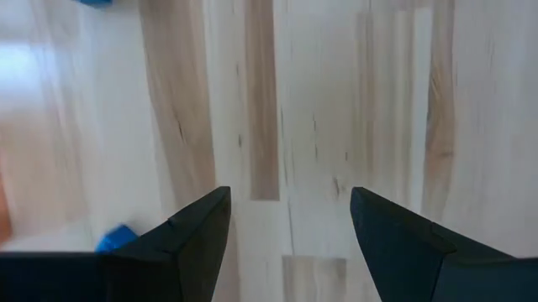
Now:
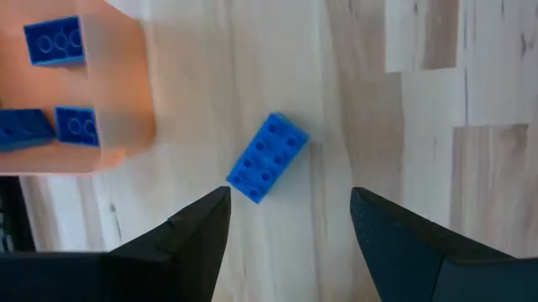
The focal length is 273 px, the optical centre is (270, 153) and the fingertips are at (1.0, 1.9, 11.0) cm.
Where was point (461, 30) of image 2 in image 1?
[281, 168]
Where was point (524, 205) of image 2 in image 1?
out of view
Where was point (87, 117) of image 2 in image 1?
out of view
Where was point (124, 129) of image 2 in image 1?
out of view
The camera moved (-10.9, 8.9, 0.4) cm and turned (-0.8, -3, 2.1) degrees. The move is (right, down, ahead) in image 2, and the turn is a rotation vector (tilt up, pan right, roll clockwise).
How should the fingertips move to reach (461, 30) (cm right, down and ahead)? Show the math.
Match in image 1: (281, 168)
Lens distortion: small
With the camera's turn undone = (281, 168) rotated by (0.8, 3, -2.1) degrees = (296, 164)
Shift in x = 296 - 461 = -165 px
Pixels from centre = 296 - 270 = 26 px
Depth = (focal length · move right - pixels from centre · move ahead) / shift = (273 · (-10.9) - 26 · 0.4) / (-165) = (-2975.7 - 10.4) / (-165) = -2986.1 / (-165) = 18.1 cm
Right of the camera ≈ 12.8 cm
Down from the camera ≈ -8.3 cm
Offset = (right, down, depth) - fingertips = (12.8, -8.3, 18.1) - (1.0, 1.9, 11.0) = (11.8, -10.2, 7.1) cm
Between the fingers? no
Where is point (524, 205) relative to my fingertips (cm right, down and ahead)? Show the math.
Match in image 1: out of view, so can't triangulate
Depth ≈ 19.4 cm
Right of the camera ≈ 18.2 cm
Down from the camera ≈ 3.7 cm
Offset = (right, down, depth) - fingertips = (18.2, 3.7, 19.4) - (1.0, 1.9, 11.0) = (17.2, 1.8, 8.4) cm
Between the fingers? no
